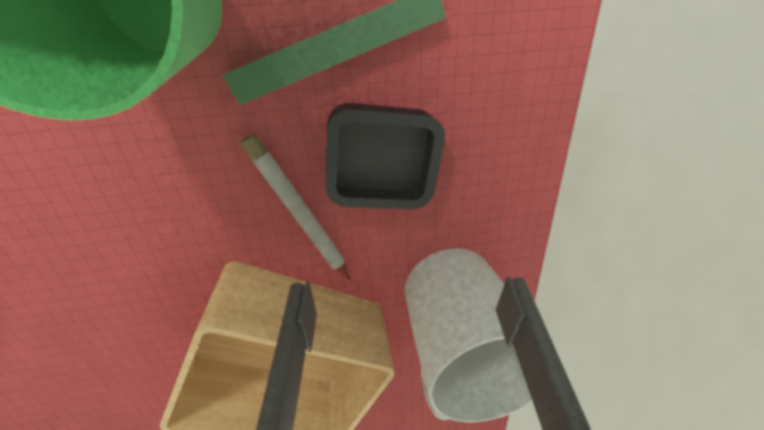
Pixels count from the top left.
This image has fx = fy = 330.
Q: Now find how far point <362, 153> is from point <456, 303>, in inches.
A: about 4.8 in
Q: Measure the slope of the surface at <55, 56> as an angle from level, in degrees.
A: about 82 deg
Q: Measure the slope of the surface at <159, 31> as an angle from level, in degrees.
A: about 0 deg
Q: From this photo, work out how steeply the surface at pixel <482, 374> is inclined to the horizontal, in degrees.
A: about 88 deg
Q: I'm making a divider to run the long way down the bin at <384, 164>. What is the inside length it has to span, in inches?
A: about 2.4 in
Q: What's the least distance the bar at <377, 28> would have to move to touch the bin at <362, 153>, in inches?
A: about 0.9 in
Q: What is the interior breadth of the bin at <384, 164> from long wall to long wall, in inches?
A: about 2.0 in
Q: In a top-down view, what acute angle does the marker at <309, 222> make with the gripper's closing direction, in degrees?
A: about 65 deg
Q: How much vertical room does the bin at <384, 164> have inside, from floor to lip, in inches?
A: about 0.6 in
